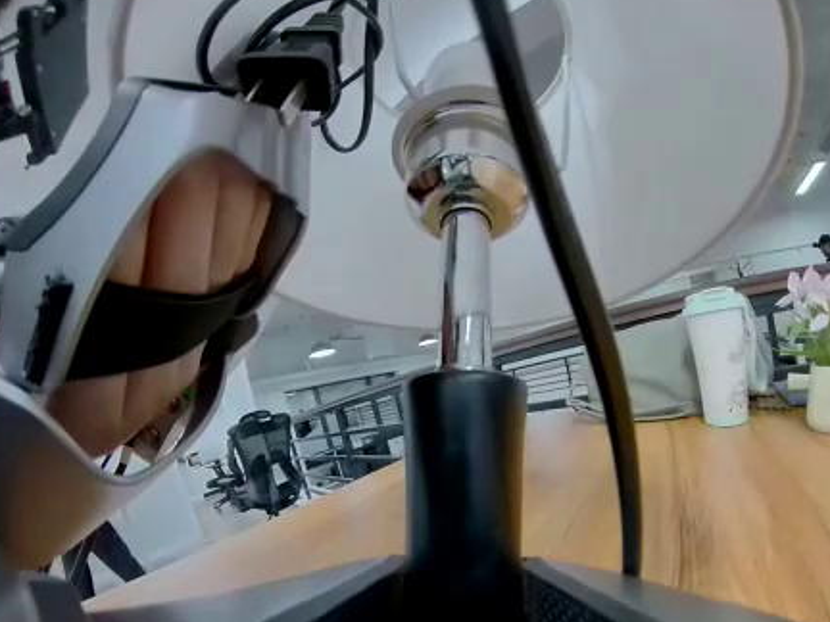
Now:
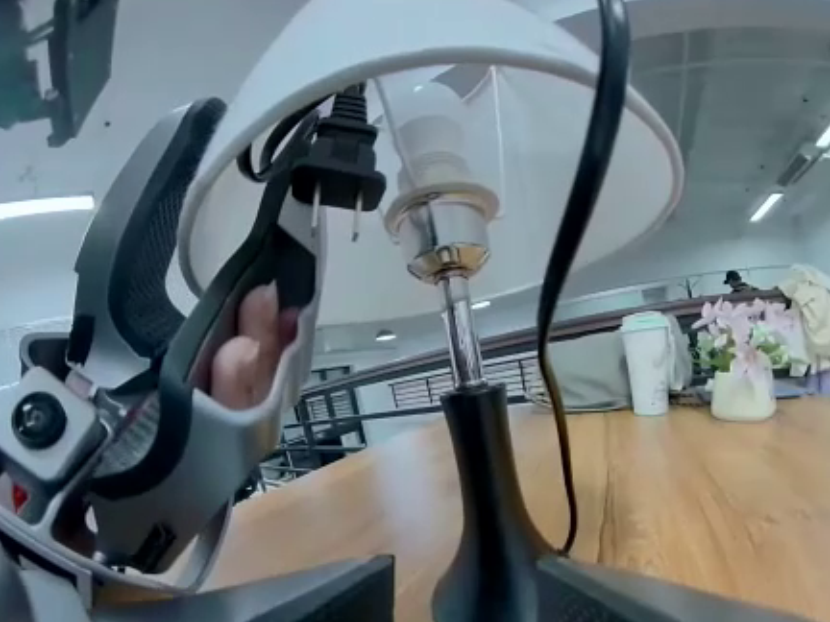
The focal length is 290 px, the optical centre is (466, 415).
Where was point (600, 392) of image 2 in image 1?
[661, 396]
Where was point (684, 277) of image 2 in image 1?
[734, 259]
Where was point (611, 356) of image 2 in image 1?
[673, 347]
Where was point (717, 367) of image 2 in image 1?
[812, 359]
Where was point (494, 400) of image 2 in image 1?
moved
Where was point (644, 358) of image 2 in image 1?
[716, 349]
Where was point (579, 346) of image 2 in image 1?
[632, 337]
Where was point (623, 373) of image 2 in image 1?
[689, 370]
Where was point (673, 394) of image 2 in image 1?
[753, 396]
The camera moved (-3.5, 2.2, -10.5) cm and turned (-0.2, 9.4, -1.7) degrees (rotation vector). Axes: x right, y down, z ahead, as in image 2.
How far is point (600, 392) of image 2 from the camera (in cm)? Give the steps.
In image 1: (661, 396)
Lens distortion: too large to triangulate
Depth ≈ 61.1 cm
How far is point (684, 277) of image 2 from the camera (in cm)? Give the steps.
In image 1: (734, 259)
Lens distortion: too large to triangulate
Depth ≈ 342.8 cm
